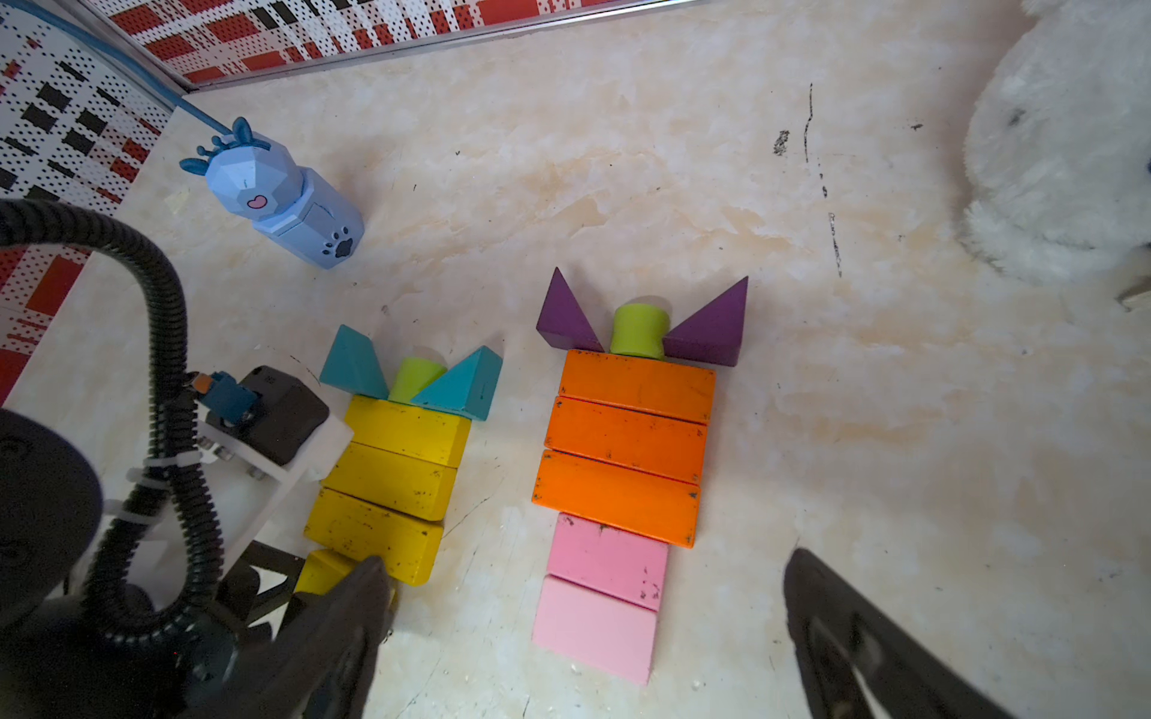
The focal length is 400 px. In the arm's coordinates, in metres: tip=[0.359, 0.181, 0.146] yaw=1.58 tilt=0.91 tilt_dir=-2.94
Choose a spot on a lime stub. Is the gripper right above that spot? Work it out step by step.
Lime stub: pixel (413, 378)
Going straight down, the gripper lands at: (638, 567)
Offset right in the picture ≈ -0.146 m
Offset up in the picture ≈ 0.105 m
Picture right, in the arm's axes = (cos(yaw), sin(yaw)) = (cos(1.58), sin(1.58)) = (-0.009, 1.000)
Picture up, in the arm's axes = (-sin(yaw), cos(yaw)) = (-1.000, -0.009)
Move = offset right × picture right + offset up × picture up = -0.146 × (-0.009, 1.000) + 0.105 × (-1.000, -0.009) = (-0.104, -0.147) m
Target = tip + move = (0.359, 0.181) + (-0.104, -0.147) = (0.255, 0.034) m
Distance to move = √((-0.104)² + (-0.147)²) = 0.180 m
Lined up (within 0.02 m)? 0.180 ≥ 0.02, so no
